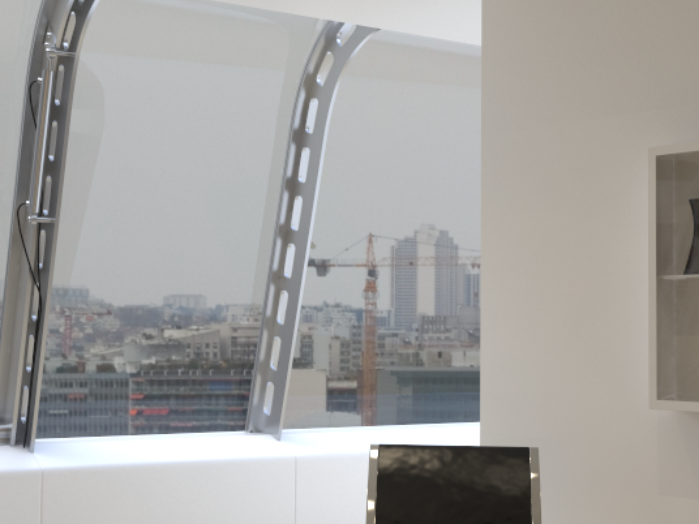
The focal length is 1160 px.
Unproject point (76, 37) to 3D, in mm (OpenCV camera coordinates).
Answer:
(-1388, -1143, 5872)

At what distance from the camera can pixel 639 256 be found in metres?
4.31

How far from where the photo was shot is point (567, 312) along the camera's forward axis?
4518 millimetres

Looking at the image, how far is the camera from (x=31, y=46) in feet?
19.9

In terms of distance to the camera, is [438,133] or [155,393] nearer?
[155,393]

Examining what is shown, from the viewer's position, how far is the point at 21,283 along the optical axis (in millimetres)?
6251

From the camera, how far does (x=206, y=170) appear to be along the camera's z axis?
6771 millimetres

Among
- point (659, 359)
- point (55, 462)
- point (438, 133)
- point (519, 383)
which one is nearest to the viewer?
point (659, 359)

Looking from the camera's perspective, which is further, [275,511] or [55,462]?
[275,511]

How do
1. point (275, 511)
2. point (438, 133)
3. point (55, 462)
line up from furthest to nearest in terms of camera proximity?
1. point (438, 133)
2. point (275, 511)
3. point (55, 462)

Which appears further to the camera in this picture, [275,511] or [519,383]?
[275,511]

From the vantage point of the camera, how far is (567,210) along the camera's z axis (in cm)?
454

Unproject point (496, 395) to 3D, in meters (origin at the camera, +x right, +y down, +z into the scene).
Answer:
(0.60, 0.55, 4.75)

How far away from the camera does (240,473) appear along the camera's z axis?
6.73 meters

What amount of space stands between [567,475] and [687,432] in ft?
1.80

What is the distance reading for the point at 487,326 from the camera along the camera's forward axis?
4.80 meters

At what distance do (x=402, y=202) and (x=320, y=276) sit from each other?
737mm

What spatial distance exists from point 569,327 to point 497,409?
0.49 meters

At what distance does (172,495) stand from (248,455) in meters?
0.53

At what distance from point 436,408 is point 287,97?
2.52 metres

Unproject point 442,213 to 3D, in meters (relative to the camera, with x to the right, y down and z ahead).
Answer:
(0.62, -0.32, 7.70)

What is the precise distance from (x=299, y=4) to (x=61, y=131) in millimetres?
1494

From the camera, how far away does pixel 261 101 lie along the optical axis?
6837 mm
